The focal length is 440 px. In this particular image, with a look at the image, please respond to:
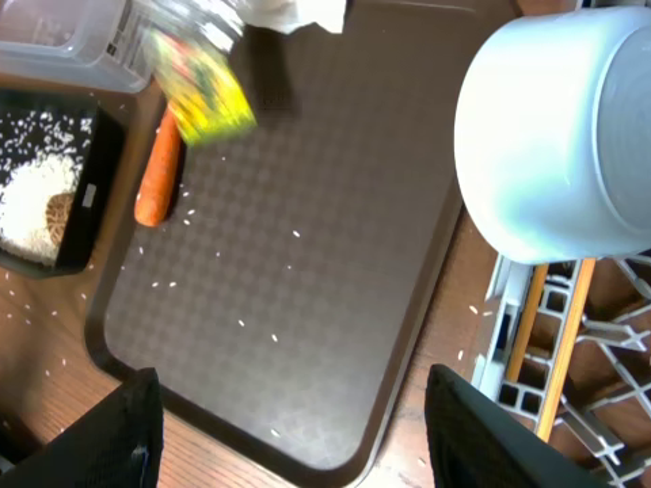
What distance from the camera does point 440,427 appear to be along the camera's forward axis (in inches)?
3.51

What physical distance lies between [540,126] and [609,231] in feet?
0.166

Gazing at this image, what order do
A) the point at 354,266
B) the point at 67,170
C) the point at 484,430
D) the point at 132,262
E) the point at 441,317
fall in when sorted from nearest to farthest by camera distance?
the point at 484,430 < the point at 441,317 < the point at 354,266 < the point at 132,262 < the point at 67,170

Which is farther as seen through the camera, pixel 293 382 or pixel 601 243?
pixel 293 382

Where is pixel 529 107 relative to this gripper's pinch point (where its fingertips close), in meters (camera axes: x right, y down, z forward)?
(0.085, -0.087, 0.080)

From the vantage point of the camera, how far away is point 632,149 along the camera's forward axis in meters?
0.179

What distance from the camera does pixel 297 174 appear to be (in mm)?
377

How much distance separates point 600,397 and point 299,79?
0.330 metres

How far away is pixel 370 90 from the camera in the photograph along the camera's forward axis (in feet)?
1.208

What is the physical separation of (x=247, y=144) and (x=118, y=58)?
0.151 meters

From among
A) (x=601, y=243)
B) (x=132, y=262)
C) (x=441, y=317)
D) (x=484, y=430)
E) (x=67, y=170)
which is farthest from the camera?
(x=67, y=170)

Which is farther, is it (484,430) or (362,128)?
(362,128)

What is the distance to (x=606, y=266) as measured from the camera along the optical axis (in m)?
0.296

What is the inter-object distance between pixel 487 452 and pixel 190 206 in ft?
1.234

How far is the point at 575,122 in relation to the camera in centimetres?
16.7

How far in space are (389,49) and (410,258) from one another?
0.576 feet

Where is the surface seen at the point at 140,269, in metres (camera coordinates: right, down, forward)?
(-0.179, 0.024, 0.414)

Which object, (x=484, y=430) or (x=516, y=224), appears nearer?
(x=484, y=430)

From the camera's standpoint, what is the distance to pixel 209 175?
0.405m

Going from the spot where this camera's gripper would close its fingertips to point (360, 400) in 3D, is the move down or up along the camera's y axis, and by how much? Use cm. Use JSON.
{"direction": "down", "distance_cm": 8.3}

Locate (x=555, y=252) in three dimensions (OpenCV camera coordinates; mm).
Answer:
(101, 4, 200)

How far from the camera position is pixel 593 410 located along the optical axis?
0.944 feet

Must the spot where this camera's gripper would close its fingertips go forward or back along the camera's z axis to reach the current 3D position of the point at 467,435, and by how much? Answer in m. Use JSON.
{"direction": "back", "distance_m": 0.018}

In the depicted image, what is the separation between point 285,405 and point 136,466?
0.283 m

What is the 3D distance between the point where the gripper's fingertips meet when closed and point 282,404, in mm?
274

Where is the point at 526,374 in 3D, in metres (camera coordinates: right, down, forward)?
(0.130, 0.085, 0.294)

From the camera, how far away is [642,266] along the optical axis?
288 mm
